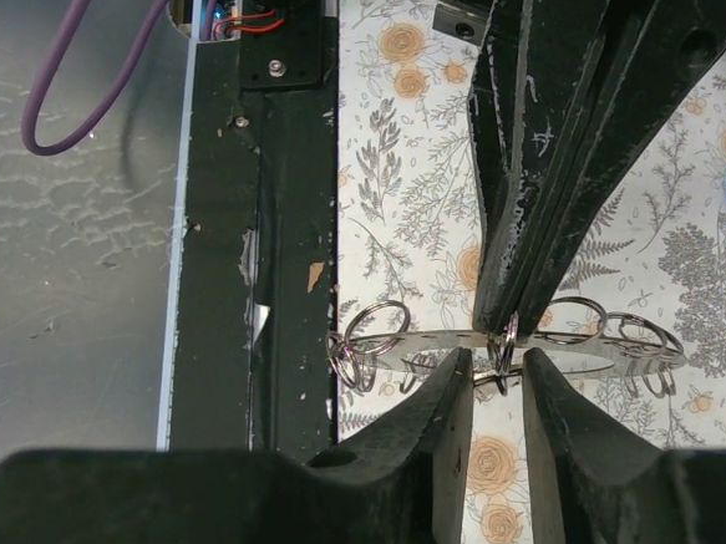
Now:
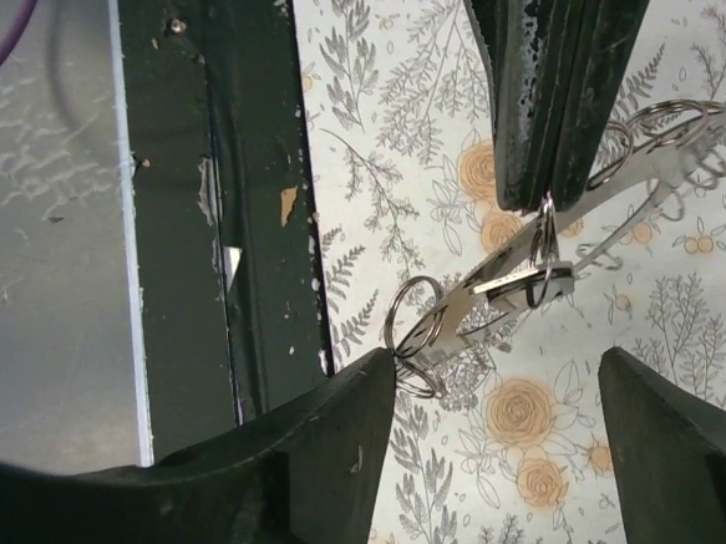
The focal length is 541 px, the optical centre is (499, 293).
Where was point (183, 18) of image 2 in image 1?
[247, 116]
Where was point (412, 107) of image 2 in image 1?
[426, 210]
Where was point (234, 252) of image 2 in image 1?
[264, 309]
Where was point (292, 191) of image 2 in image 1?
[319, 265]
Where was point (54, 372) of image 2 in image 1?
[84, 396]
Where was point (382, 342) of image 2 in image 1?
[383, 396]
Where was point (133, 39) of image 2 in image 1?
[201, 126]
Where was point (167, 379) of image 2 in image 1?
[189, 411]
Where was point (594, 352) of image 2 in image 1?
hidden
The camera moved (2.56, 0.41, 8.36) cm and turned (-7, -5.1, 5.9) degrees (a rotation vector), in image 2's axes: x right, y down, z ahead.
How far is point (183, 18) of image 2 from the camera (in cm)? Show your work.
In image 1: (247, 116)
Lens distortion: small
With the camera's turn undone = (247, 116) rotated by (7, 5.1, -5.9) degrees = (273, 73)
Shift in x = 273 - 183 = 90 px
Pixels from centre = 273 - 499 = -226 px
Depth = (focal length × move right - pixels from centre × move ahead) / shift = (541 × 2.56 - (-226) × 8.36) / 90 = (1384.96 - (-1889.36)) / 90 = 3274.32 / 90 = 36.4 cm
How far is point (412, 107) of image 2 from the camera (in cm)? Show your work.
In image 1: (426, 210)
Lens distortion: small
With the camera's turn undone = (426, 210) rotated by (7, 5.1, -5.9) degrees = (462, 148)
Shift in x = 462 - 412 = 50 px
Pixels from centre = 462 - 499 = -37 px
Depth = (focal length × move right - pixels from centre × move ahead) / shift = (541 × 2.56 - (-37) × 8.36) / 50 = (1384.96 - (-309.32)) / 50 = 1694.28 / 50 = 33.9 cm
